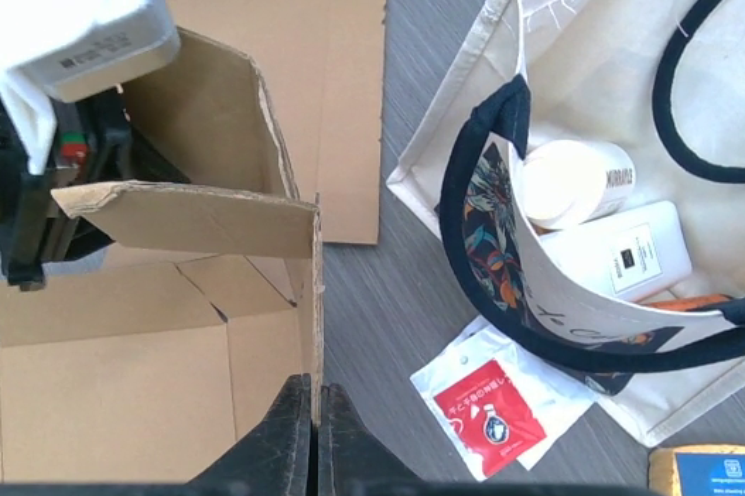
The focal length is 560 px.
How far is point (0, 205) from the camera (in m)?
0.199
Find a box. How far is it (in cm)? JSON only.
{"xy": [127, 373], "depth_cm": 39.1}
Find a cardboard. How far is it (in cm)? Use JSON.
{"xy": [313, 38], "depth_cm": 56.9}
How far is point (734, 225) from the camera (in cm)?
44.5
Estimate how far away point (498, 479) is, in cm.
46.3
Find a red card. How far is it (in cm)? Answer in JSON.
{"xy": [485, 409], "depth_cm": 47.3}
